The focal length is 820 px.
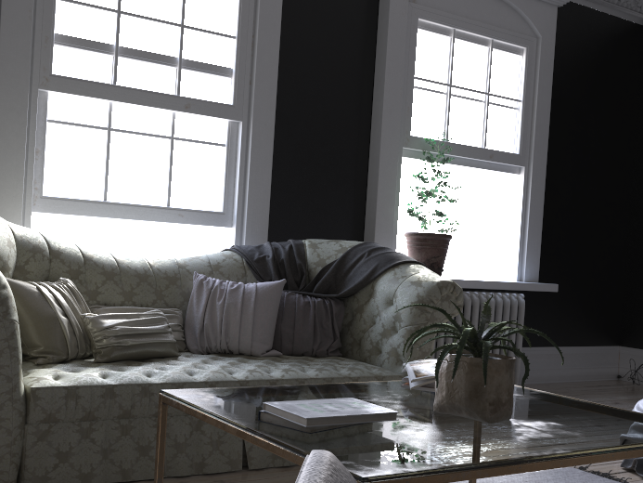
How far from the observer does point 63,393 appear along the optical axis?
340cm

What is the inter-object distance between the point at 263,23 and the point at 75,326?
8.70 feet

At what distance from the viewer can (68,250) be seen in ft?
14.4

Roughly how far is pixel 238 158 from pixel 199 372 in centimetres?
208

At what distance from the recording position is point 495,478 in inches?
156

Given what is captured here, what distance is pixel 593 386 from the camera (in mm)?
7469

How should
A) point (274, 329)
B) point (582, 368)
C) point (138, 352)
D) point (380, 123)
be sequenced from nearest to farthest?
point (138, 352)
point (274, 329)
point (380, 123)
point (582, 368)

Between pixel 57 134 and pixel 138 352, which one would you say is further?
pixel 57 134

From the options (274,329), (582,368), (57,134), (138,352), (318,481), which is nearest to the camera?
(318,481)

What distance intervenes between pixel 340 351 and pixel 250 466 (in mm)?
1252

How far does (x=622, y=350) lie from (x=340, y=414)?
21.7 feet

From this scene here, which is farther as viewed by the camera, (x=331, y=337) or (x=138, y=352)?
(x=331, y=337)

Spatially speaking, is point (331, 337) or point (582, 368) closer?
point (331, 337)

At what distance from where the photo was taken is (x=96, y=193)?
511cm

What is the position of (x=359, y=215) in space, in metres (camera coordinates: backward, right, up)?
(-6.30, 0.29, 0.20)

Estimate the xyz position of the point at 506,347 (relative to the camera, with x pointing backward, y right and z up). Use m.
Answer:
(-2.48, 0.56, -0.32)

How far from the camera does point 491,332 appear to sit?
2.56m

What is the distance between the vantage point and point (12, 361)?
3257mm

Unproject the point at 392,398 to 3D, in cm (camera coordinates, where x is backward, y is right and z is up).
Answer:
(-279, 24, -53)

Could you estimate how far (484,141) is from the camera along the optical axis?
22.6 feet

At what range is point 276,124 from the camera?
5.86 meters

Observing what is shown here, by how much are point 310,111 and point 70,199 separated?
1.90 meters

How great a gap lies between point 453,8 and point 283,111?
1787 millimetres
